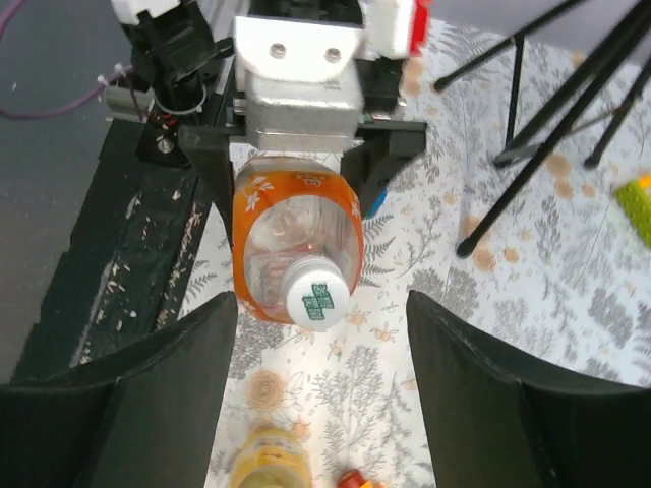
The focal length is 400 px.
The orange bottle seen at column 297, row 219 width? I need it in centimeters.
7cm.
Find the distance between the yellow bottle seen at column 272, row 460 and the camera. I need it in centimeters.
26cm.
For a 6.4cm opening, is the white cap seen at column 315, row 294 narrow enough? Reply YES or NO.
YES.
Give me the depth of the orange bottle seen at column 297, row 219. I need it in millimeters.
215mm.
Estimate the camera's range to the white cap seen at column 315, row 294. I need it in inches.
7in.
